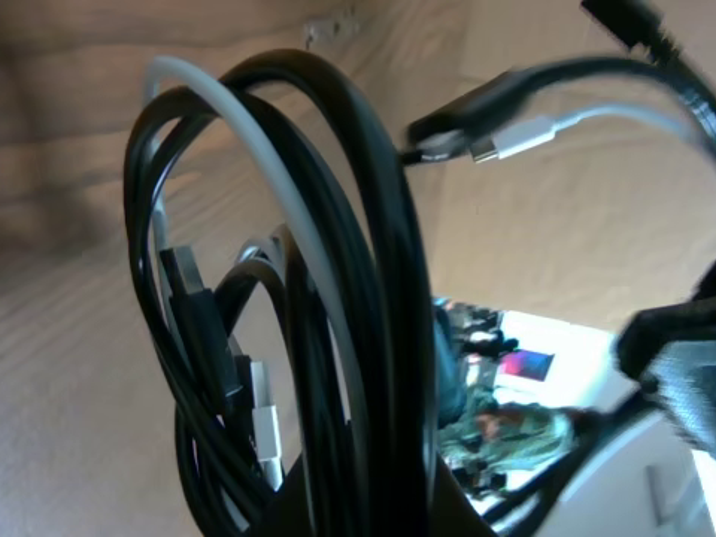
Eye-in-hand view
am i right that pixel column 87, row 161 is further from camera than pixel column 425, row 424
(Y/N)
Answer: Y
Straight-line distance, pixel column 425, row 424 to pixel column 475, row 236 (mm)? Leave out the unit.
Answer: 829
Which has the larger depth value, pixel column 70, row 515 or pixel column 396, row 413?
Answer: pixel column 70, row 515
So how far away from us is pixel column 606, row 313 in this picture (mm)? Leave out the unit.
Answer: 849
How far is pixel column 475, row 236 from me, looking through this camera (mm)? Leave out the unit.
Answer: 867
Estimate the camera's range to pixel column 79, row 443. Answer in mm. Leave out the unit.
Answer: 166
